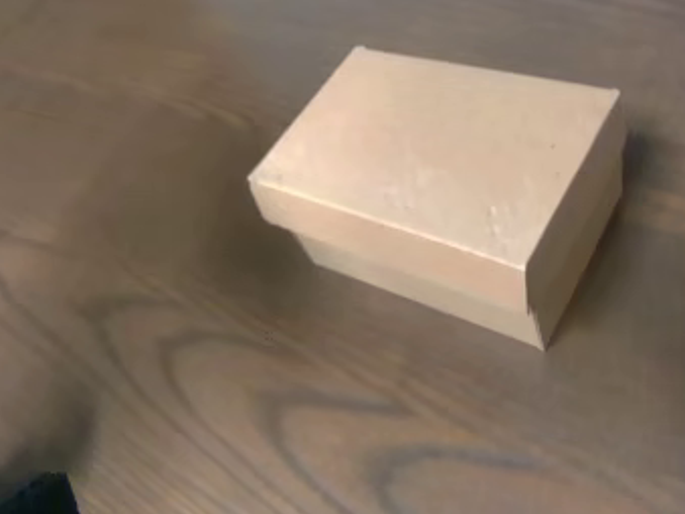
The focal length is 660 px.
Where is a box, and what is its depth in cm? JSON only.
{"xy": [439, 175], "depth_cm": 38.2}
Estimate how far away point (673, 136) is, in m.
0.473
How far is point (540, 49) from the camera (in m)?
0.561
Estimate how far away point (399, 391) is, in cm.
43.5
